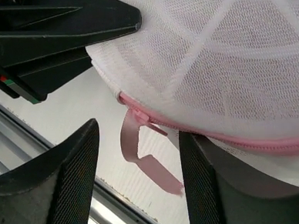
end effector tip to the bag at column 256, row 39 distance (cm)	6.9
